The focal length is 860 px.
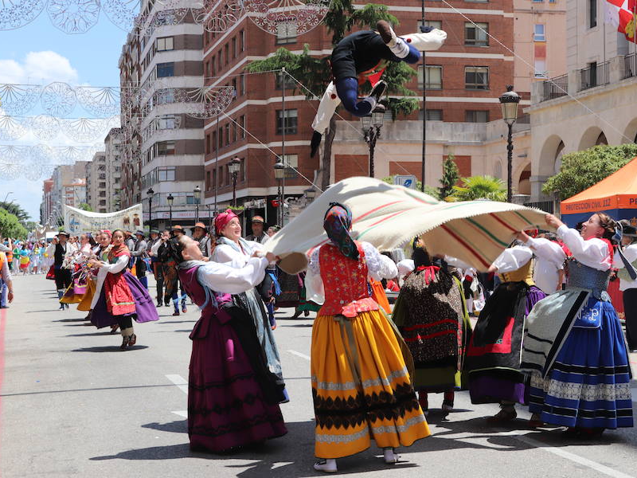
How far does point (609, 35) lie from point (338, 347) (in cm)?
3284

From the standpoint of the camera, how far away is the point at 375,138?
25270 mm

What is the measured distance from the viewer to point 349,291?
6657 millimetres

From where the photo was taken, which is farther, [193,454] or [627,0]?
[627,0]

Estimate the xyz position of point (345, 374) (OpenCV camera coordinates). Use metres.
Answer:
(0.20, 1.01, 6.48)

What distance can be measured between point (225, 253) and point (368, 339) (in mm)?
1713

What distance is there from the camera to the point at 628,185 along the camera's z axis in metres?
19.2

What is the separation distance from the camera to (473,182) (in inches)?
1390

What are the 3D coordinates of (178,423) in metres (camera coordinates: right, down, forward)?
(-1.36, 1.79, 8.40)

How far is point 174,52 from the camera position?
242ft

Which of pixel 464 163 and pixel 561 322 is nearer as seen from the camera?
pixel 561 322

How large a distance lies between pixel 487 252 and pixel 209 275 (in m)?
2.72

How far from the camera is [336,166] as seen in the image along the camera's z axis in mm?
51958

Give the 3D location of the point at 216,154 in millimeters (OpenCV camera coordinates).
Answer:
(-7341, -6076, 62584)

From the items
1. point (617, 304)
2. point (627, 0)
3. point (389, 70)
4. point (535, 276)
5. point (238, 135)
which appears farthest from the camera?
point (238, 135)

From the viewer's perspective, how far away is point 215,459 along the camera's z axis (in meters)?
6.99

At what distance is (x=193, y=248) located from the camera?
23.9 ft

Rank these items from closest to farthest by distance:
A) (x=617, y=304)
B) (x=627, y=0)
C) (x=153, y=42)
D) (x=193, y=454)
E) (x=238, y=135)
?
(x=193, y=454) < (x=617, y=304) < (x=627, y=0) < (x=238, y=135) < (x=153, y=42)

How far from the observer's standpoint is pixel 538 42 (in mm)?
63616

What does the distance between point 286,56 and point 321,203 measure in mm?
33980

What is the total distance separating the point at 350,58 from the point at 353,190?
117cm

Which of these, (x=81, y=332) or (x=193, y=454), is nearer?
(x=193, y=454)

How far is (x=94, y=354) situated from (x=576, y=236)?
8.76 meters
